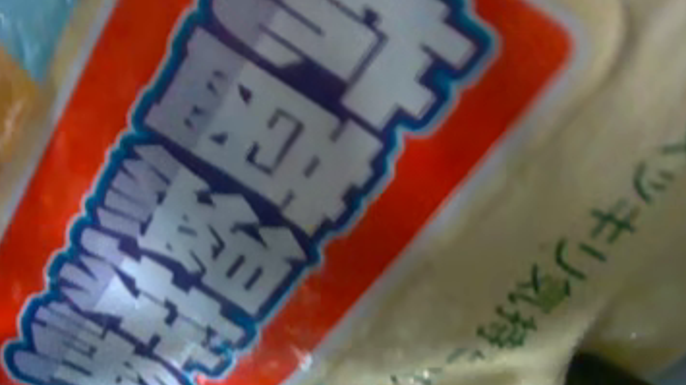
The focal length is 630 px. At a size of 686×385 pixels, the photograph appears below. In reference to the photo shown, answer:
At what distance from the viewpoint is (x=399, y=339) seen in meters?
0.09

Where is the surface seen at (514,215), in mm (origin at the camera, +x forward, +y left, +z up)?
(85, -22, -3)

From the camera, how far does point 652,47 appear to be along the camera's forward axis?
0.08 metres

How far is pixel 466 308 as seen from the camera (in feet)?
0.29

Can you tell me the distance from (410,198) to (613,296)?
3.1 centimetres

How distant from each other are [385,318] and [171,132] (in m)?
0.04

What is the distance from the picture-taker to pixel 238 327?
0.09m

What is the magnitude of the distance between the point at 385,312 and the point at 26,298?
0.05 metres

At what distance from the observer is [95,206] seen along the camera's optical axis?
0.08 m

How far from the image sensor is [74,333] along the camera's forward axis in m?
0.09

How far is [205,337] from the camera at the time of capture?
0.09 metres

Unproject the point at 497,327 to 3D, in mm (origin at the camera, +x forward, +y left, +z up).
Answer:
(90, -21, -19)

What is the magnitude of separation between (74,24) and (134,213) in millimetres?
26

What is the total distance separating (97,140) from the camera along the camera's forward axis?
81mm

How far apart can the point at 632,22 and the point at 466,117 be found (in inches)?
0.84

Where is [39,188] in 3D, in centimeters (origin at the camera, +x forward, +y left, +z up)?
(8.4, 4.3, 0.0)

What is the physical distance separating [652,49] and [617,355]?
4.3cm

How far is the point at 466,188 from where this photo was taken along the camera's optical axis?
0.08 metres
